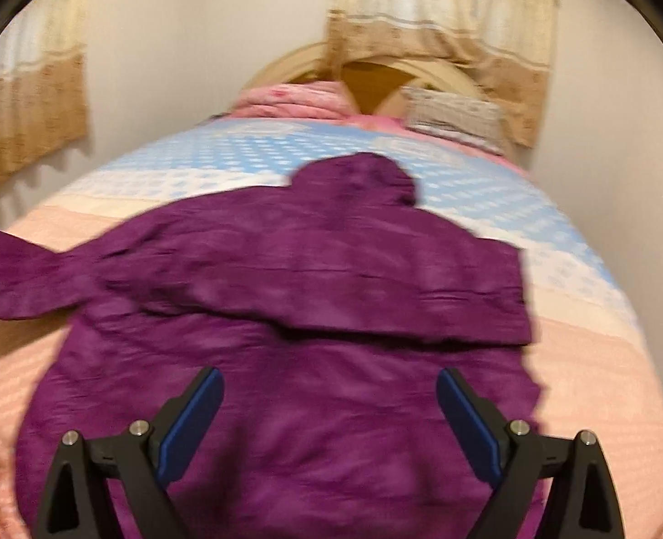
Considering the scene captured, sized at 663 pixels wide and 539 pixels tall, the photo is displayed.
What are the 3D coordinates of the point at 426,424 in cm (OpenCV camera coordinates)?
(5.8, 9.2, 14.2)

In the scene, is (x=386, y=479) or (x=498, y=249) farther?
(x=498, y=249)

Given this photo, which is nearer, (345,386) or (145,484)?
(145,484)

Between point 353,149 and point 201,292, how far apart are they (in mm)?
622

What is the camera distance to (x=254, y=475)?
10.9cm

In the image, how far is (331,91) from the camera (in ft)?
4.399

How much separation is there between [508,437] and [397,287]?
0.174 meters

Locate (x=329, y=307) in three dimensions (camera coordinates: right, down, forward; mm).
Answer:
(-1, 29, 209)

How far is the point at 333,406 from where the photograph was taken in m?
0.147

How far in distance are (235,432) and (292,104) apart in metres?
1.389

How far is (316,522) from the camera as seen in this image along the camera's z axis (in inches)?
3.71

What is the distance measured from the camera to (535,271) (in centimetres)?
33.2

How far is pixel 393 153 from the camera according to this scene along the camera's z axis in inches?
28.48

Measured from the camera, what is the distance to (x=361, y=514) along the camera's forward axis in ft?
0.325

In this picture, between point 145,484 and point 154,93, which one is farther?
point 154,93

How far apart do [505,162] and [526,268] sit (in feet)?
3.359

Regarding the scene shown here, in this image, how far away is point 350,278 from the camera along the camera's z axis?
0.241m

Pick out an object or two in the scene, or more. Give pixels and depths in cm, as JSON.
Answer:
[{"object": "grey pillow", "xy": [453, 114], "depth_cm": 119.8}, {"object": "headboard", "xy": [372, 77], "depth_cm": 135.3}, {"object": "large purple hooded jacket", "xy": [317, 292], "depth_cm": 22.4}, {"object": "pink folded blanket", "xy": [300, 100], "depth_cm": 117.2}]
